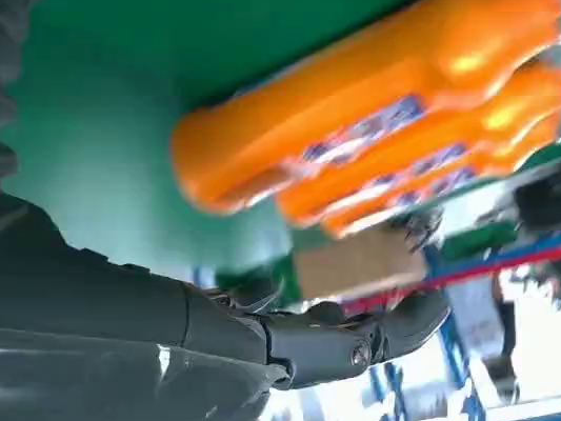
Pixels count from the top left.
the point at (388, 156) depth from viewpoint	39 cm
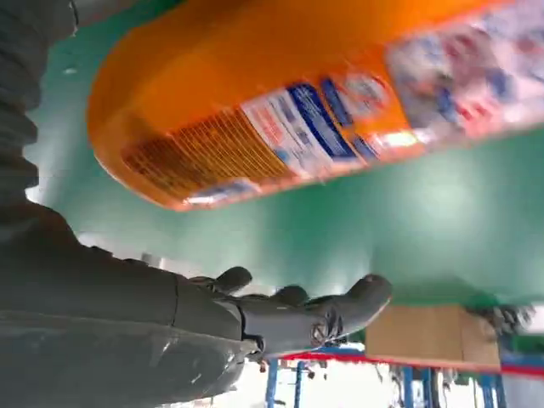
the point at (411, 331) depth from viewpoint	75 cm
